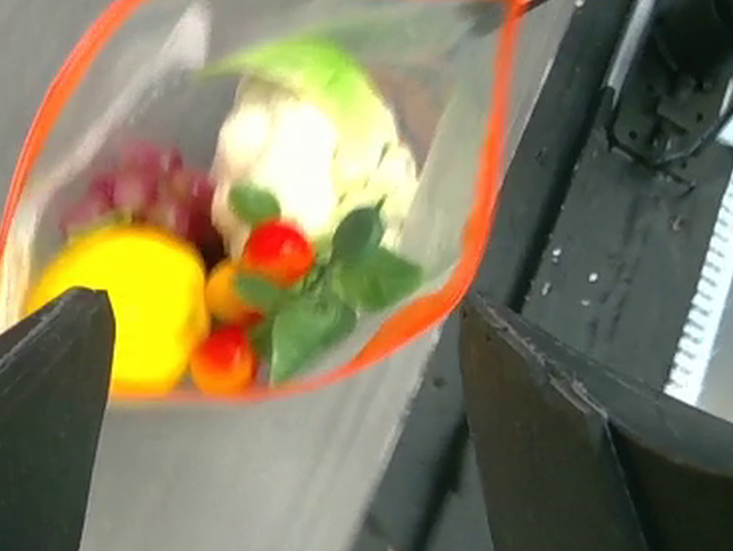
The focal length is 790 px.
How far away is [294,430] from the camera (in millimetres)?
440

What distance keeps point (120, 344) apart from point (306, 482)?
192 mm

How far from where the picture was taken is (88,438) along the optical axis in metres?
0.131

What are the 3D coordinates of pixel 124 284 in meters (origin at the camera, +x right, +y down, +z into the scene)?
(-0.088, 0.003, 0.280)

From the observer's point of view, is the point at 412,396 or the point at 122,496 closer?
the point at 122,496

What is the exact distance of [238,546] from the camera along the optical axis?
0.420 m

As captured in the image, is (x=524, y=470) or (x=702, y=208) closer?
(x=524, y=470)

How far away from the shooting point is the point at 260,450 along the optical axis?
1.419ft

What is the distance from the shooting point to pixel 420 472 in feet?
1.529

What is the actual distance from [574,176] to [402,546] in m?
0.256

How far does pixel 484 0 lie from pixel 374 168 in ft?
0.255

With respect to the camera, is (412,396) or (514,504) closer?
(514,504)

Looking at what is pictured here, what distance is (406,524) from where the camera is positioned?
18.09 inches

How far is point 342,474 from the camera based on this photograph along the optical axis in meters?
0.444

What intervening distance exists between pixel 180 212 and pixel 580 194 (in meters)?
0.303

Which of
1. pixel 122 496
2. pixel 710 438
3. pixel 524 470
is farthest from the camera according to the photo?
pixel 122 496

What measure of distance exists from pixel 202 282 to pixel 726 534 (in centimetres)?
24.8

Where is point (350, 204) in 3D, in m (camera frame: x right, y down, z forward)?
(-0.006, -0.026, 0.288)

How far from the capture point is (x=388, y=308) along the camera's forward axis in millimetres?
277

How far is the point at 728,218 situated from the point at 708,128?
0.063 metres

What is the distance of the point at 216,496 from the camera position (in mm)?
421

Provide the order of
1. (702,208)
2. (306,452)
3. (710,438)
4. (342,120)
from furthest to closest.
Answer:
1. (702,208)
2. (306,452)
3. (342,120)
4. (710,438)

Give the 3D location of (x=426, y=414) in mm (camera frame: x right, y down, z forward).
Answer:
(34, 80, 471)
